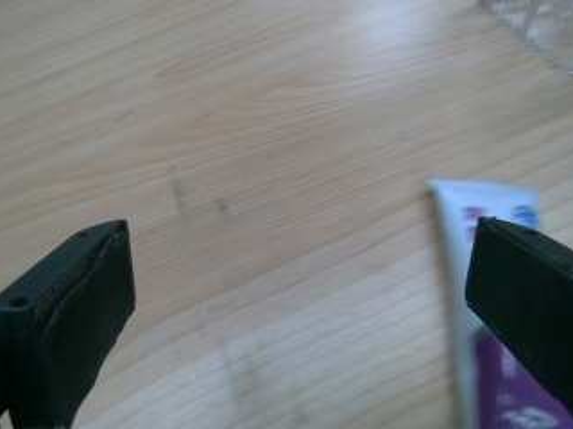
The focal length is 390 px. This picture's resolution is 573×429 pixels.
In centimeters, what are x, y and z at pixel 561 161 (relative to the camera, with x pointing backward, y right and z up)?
(-19.0, 12.8, 2.5)

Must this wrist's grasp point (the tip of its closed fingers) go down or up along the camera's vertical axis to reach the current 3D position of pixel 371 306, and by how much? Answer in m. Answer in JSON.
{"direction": "down", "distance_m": 0.032}

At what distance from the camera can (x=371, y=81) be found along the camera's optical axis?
22.8 cm

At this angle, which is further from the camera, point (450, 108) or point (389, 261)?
point (450, 108)

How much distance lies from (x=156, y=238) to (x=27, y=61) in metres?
0.20

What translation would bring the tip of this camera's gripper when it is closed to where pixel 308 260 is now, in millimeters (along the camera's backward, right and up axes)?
(-64, 8, -14)

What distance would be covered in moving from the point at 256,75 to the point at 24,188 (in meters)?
0.15

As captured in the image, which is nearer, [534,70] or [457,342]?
[457,342]

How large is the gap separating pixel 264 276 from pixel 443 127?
0.397 feet

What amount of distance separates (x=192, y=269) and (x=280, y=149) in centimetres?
7.9

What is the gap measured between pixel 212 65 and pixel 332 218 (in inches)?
5.43

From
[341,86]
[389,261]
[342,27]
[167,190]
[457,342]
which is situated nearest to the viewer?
[457,342]

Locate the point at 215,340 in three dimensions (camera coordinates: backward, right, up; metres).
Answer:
(-0.163, -0.030, -0.054)

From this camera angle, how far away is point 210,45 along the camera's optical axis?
26.0cm

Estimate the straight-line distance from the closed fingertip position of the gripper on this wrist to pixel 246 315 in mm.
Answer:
69

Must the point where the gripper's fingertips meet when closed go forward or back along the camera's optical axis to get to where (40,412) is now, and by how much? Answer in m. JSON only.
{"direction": "back", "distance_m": 0.055}

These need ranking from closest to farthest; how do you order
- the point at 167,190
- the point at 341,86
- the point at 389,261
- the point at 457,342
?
the point at 457,342 < the point at 389,261 < the point at 167,190 < the point at 341,86

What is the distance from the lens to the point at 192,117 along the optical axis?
8.99 inches

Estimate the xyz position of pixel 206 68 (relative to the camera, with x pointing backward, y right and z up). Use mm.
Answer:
(-249, -52, 95)

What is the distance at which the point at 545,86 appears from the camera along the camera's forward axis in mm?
214

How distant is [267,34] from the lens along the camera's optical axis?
259 millimetres

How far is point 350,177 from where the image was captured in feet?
0.65

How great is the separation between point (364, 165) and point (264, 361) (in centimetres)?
10.7

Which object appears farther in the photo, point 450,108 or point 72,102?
point 72,102

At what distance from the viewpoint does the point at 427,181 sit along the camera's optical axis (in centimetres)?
19.2

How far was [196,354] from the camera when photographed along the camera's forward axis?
0.528ft

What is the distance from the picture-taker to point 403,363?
0.15 meters
